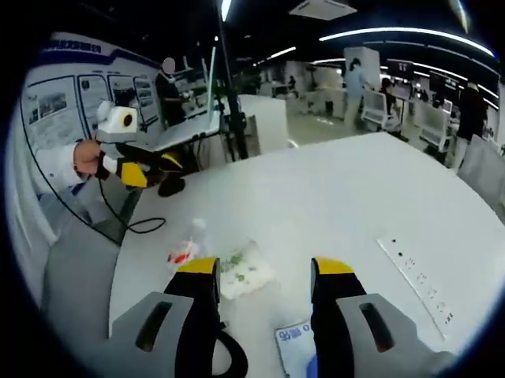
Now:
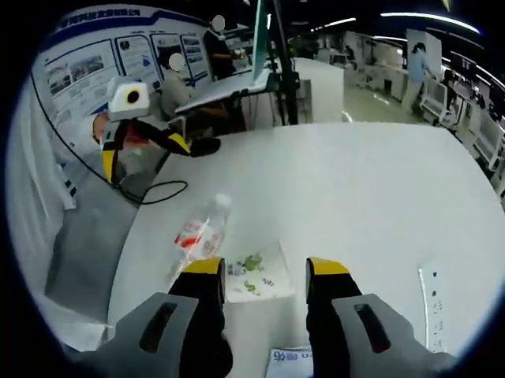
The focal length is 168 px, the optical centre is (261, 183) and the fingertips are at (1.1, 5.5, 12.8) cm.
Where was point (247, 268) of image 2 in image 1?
[234, 263]
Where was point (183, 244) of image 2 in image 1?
[175, 260]
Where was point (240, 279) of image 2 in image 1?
[230, 273]
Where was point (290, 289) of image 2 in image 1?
[272, 271]
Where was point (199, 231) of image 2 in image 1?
[186, 249]
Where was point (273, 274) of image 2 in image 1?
[255, 261]
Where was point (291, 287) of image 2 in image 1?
[272, 268]
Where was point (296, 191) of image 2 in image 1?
[258, 208]
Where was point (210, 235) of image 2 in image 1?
[196, 249]
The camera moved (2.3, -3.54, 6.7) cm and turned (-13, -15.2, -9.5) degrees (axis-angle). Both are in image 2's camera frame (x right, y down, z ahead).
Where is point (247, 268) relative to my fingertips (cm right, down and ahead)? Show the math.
In image 1: (234, 263)
Lens distortion: small
Without the rotation = (234, 263) rotated by (13, 15.2, 9.5) degrees = (270, 218)
Disparity in y = 218 - 268 = -50 px
Pixels from centre = 218 - 183 = 35 px
Depth = (focal length * move down - pixels from centre * move ahead) / disparity = (168 * (-3.54) - 35 * 6.7) / (-50) = (-594.72 - 234.5) / (-50) = -829.22 / (-50) = 16.6 cm
Right of the camera ~ -1.6 cm
Down from the camera ~ 9.3 cm
From the fingertips = (right, down, depth) - fingertips = (-1.6, 9.3, 16.6) - (1.1, 5.5, 12.8) = (-2.7, 3.8, 3.8) cm
Between the fingers? no
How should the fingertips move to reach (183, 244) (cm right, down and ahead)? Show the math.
In image 1: (175, 260)
Lens distortion: too large to triangulate
Estimated depth ~ 19.6 cm
Right of the camera ~ -10.5 cm
Down from the camera ~ 8.2 cm
From the fingertips = (right, down, depth) - fingertips = (-10.5, 8.2, 19.6) - (1.1, 5.5, 12.8) = (-11.6, 2.7, 6.8) cm
Between the fingers? no
